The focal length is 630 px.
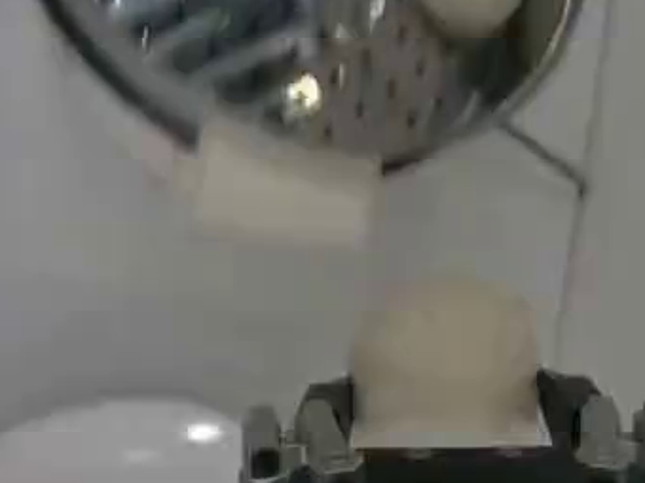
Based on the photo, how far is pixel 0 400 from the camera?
43.1 cm

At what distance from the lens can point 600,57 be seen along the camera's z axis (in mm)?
613

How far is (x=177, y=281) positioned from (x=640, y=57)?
48.2cm

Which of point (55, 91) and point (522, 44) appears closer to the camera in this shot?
point (522, 44)

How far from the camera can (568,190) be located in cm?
57.1

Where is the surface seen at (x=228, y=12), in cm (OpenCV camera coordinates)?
(-4.9, -12.2, 34.7)

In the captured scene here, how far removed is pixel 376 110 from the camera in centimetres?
36.8

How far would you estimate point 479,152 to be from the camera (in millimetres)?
554

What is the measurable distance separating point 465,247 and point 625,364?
0.192 metres

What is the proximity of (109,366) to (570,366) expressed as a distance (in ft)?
1.216

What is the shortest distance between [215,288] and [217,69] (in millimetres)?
183

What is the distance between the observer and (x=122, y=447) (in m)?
0.433

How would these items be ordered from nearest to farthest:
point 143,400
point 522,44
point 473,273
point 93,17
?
point 93,17
point 522,44
point 143,400
point 473,273

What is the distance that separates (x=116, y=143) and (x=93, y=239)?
70 millimetres

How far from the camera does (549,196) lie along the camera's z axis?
563 millimetres

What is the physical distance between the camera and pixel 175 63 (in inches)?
13.17

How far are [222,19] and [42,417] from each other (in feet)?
0.908

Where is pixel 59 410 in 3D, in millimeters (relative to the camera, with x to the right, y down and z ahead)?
(-168, 110, 438)

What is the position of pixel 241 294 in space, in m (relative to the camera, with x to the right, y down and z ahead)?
(-0.057, 0.039, 0.479)

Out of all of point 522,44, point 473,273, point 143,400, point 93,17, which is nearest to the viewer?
point 93,17

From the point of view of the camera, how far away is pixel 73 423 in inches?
16.81

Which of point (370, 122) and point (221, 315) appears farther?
point (221, 315)

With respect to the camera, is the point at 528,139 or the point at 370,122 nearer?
the point at 370,122
